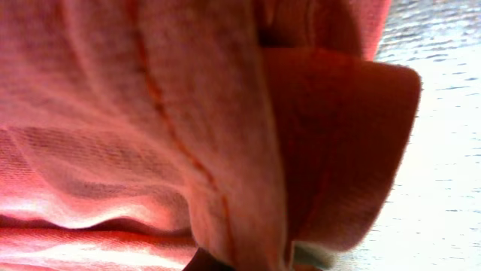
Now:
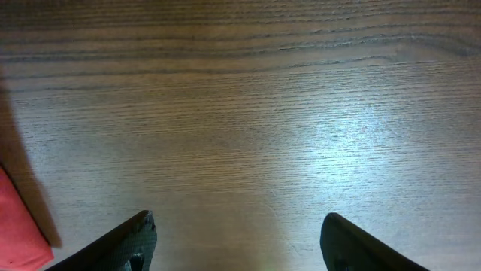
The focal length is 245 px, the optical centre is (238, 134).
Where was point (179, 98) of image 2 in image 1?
out of view
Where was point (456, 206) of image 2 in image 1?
out of view
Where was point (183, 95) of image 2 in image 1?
out of view
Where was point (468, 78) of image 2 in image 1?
out of view
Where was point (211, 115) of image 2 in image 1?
out of view
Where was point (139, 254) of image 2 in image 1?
on the gripper
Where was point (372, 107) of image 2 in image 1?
out of view
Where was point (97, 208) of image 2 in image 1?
out of view
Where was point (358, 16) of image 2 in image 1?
out of view
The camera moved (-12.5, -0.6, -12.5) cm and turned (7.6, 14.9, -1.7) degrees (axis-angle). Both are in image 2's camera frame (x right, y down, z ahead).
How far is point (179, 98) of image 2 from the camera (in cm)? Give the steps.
Same point in image 1: out of view, so can't triangulate
Estimated depth ≈ 16.6 cm
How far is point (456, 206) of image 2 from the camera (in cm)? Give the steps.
Same point in image 1: out of view, so can't triangulate
Estimated depth ≈ 22.5 cm
